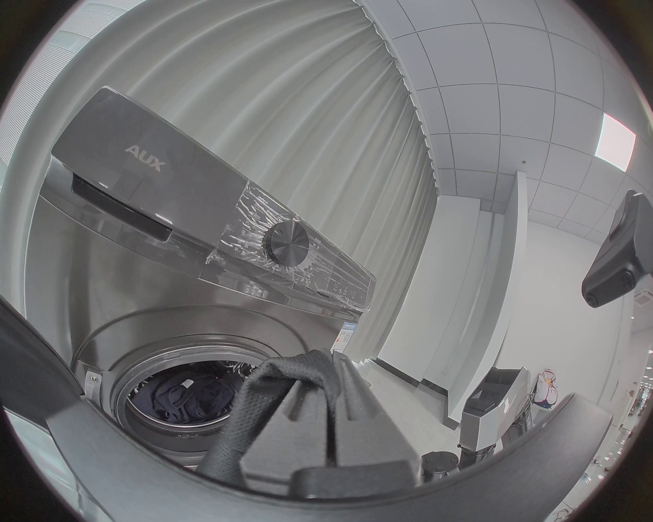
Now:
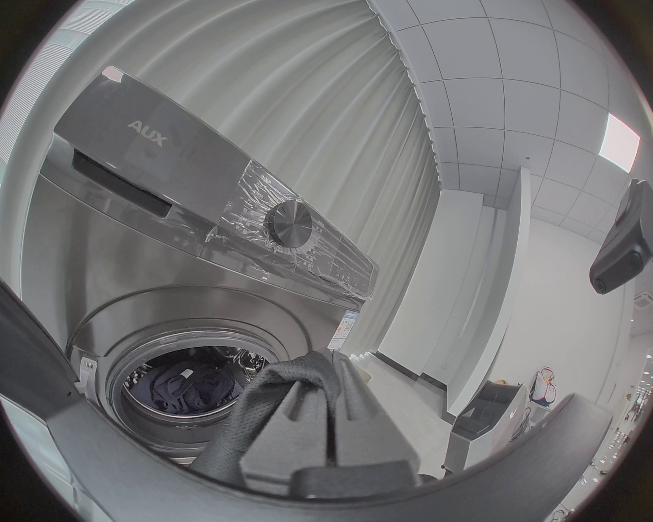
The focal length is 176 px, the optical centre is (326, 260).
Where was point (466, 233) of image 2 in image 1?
[464, 238]
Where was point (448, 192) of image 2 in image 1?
[445, 198]
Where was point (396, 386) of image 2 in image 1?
[396, 393]
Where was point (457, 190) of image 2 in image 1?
[454, 195]
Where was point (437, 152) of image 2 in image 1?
[434, 158]
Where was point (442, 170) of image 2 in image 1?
[439, 176]
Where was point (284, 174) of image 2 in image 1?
[282, 185]
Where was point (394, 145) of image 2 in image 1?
[391, 153]
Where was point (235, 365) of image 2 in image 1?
[235, 375]
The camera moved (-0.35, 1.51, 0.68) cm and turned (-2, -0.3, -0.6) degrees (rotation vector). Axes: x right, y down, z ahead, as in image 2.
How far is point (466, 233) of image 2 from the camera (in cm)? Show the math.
Match in image 1: (464, 238)
Lens distortion: too large to triangulate
Depth by eye ≈ 217.8 cm
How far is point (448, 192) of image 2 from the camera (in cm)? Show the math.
Match in image 1: (445, 198)
Lens distortion: too large to triangulate
Depth by eye ≈ 248.1 cm
